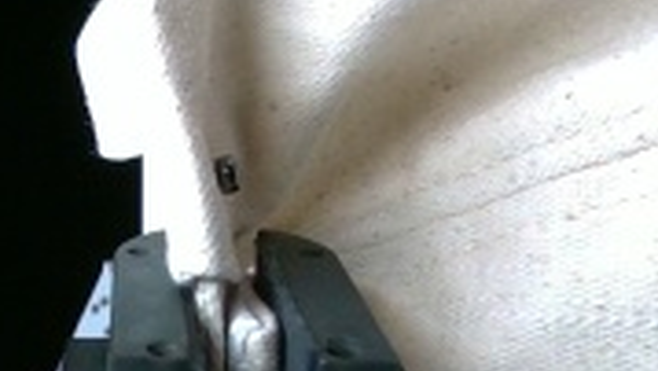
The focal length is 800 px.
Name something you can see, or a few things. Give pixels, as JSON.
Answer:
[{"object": "cream fabric", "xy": [549, 152]}]

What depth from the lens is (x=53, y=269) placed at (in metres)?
1.178

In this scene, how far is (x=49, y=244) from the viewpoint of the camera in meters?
1.170

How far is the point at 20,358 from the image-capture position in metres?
1.154

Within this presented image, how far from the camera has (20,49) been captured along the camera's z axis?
110.6 centimetres

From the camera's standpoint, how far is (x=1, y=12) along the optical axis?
3.555ft
